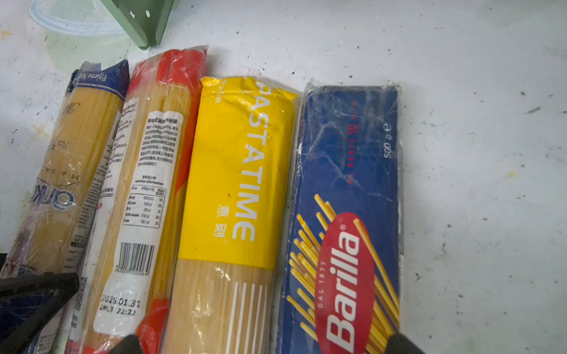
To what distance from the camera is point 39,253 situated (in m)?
0.19

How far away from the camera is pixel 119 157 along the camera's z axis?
21.3 centimetres

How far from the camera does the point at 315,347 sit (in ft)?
0.47

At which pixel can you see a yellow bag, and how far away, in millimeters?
(237, 166), 193 millimeters

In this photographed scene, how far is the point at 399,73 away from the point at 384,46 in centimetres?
3.0

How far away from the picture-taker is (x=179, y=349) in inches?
6.04

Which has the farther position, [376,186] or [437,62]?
[437,62]

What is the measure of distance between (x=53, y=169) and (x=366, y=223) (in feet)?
0.86

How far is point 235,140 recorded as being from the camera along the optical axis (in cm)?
20.1

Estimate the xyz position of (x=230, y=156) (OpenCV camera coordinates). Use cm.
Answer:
(-4.1, -1.4, 19.7)

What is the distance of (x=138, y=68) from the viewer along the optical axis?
253 millimetres

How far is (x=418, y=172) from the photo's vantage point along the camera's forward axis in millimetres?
205

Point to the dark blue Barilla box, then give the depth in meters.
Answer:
(348, 197), 0.164 meters

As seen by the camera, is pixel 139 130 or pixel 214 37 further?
pixel 214 37

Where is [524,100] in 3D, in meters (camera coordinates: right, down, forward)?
(0.176, -0.051, 0.212)

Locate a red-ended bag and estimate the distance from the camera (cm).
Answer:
(149, 158), 20.0 cm

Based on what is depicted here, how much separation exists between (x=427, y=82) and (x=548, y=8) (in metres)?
0.10

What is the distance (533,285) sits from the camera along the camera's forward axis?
0.17 meters

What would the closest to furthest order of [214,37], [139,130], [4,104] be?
[139,130], [214,37], [4,104]

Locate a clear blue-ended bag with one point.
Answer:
(74, 164)

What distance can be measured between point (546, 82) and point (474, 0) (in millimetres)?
87
